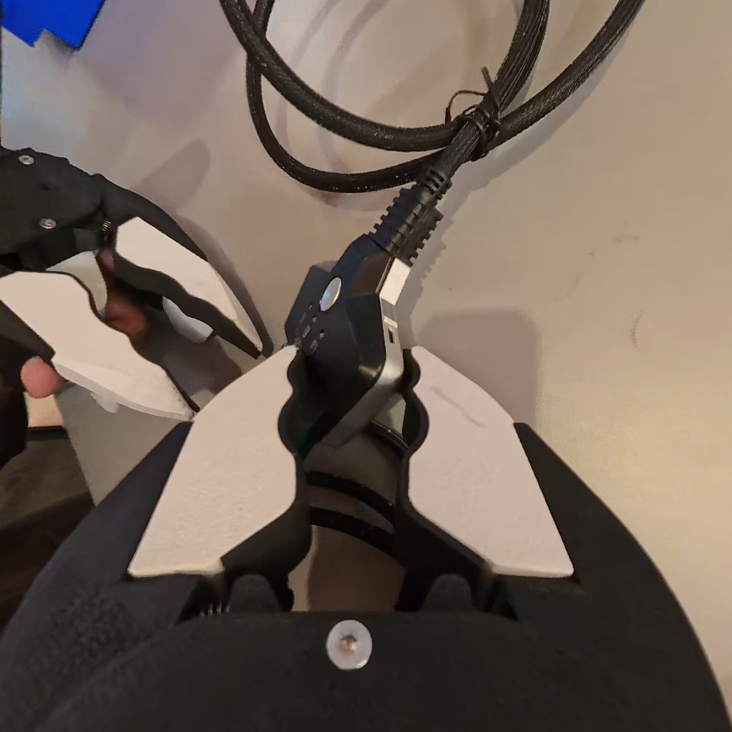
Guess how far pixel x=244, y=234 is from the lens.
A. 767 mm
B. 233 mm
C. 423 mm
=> B
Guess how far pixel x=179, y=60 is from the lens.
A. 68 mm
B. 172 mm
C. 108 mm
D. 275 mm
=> D
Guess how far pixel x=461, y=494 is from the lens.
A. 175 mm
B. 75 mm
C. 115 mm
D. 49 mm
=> B
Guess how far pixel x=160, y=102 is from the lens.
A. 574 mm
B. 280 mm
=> B
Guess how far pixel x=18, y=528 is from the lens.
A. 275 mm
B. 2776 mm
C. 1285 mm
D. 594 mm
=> A
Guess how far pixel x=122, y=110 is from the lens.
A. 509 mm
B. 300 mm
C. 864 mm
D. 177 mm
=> B
